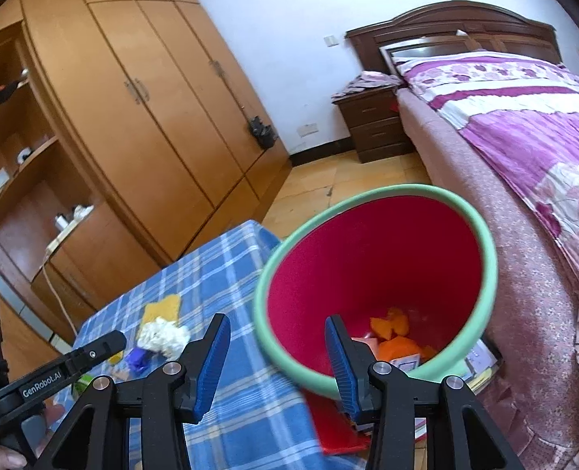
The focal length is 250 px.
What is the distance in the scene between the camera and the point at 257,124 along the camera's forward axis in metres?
1.744

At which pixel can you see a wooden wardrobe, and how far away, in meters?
(156, 112), 0.993 meters

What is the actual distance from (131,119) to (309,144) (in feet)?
5.159

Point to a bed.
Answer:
(529, 148)

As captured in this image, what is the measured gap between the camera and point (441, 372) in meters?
0.133

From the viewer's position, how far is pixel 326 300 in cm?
35.9

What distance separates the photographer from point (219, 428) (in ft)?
0.569

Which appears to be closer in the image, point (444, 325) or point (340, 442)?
point (340, 442)

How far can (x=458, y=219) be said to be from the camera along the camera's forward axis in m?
0.213

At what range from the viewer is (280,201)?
1.856 metres

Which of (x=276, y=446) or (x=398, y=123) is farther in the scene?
(x=398, y=123)

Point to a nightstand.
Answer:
[375,120]

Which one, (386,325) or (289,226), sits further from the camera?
(289,226)

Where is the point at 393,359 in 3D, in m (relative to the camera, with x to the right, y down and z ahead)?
(0.161, 0.187, 0.325)

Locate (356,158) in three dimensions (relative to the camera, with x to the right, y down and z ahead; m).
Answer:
(0.527, -0.609, 1.876)

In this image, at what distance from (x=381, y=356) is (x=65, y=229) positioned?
1.099 metres

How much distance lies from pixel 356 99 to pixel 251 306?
64.18 inches

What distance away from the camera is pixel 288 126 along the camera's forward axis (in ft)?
6.820

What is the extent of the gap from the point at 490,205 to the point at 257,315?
1.554 ft

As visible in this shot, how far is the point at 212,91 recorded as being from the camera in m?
1.399
